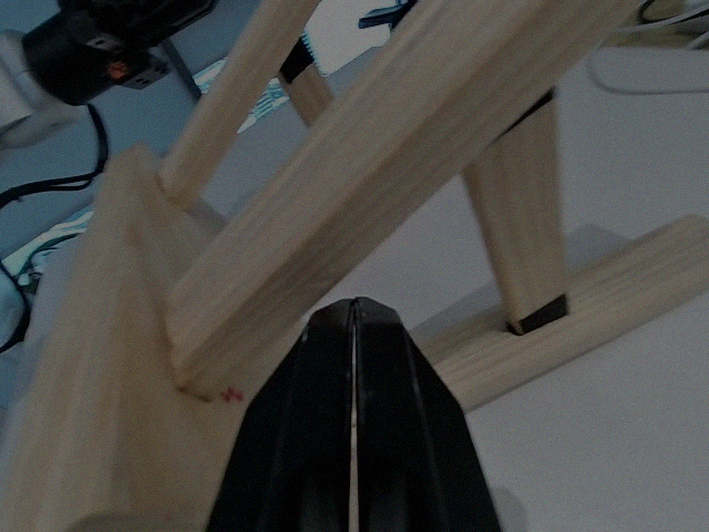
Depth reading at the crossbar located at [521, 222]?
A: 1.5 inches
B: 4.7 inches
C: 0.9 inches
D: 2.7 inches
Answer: B
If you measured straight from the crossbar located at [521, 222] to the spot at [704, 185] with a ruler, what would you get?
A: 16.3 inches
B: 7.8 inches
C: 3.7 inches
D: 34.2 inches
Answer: B
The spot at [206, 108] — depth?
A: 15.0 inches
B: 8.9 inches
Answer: B
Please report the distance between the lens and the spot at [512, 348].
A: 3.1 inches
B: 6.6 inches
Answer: B
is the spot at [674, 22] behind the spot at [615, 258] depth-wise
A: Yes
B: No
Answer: A
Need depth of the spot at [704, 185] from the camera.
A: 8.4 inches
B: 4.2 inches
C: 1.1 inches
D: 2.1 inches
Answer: A
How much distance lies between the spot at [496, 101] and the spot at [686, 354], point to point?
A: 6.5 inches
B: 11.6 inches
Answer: A
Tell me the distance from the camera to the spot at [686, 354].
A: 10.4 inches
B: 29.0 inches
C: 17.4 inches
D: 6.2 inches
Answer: D
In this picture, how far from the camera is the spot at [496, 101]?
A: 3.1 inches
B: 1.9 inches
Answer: A
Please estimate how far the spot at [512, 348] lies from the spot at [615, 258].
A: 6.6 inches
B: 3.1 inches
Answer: B
